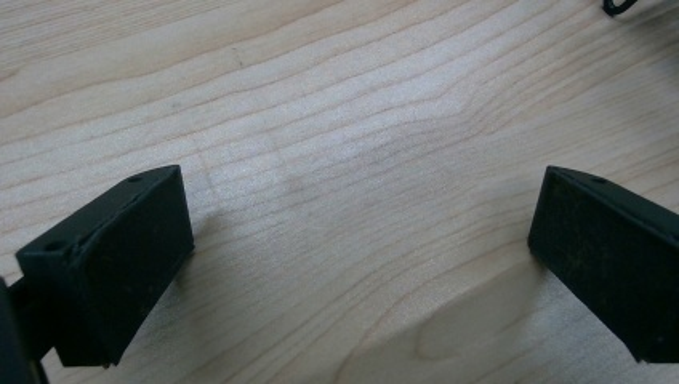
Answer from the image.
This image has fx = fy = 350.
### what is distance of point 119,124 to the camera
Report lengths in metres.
0.108 metres

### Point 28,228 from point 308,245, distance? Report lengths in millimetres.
77 millimetres

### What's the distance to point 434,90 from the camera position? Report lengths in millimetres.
116 millimetres

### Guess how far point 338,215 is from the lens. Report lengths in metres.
0.100 metres

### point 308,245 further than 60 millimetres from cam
yep

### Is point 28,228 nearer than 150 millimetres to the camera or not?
yep

